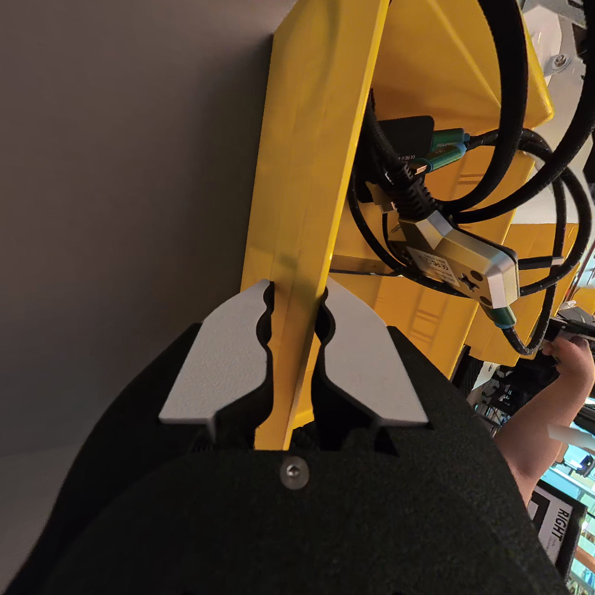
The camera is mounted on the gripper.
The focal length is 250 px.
* **the green-ended plug at pixel [500, 314] depth (from camera):** 16 centimeters
* **the black switch at pixel [405, 135] depth (from camera):** 16 centimeters
* **the yellow bin at pixel [309, 161] depth (from camera):** 12 centimeters
* **the silver HDMI switch at pixel [463, 254] depth (from camera):** 14 centimeters
* **the spot at pixel [521, 465] depth (from camera):** 55 centimeters
